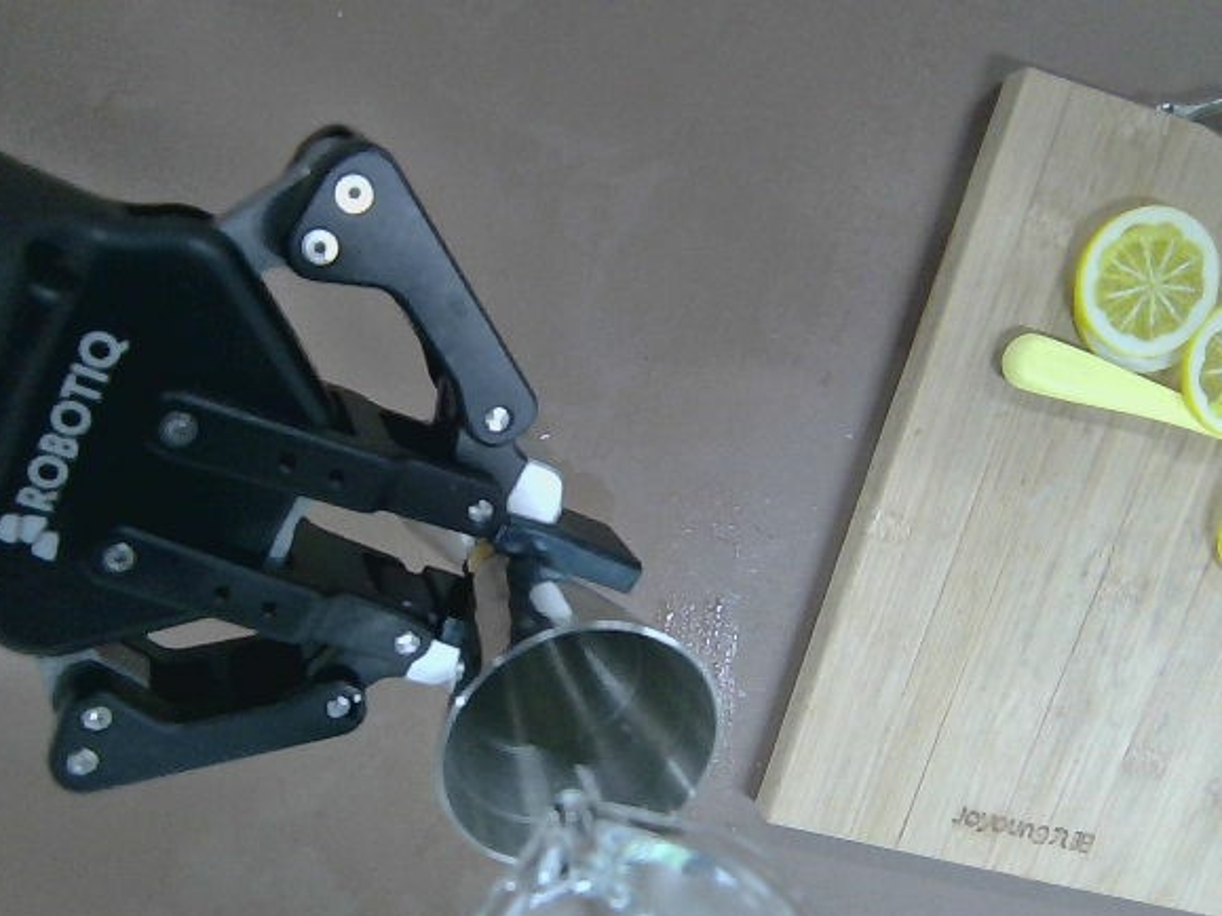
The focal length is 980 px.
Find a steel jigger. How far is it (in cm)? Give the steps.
Pixel: (581, 718)
Endpoints: (458, 687), (698, 785)
Size in the image = √((698 - 458)² + (785 - 687)²) = 259 px
Physical size ≈ 5.1 cm
Depth = focal length · physical size / size in the image = 980 · 5.1 / 259 = 19.3 cm
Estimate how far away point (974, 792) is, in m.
0.438
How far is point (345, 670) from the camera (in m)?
0.194
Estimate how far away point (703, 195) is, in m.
0.389
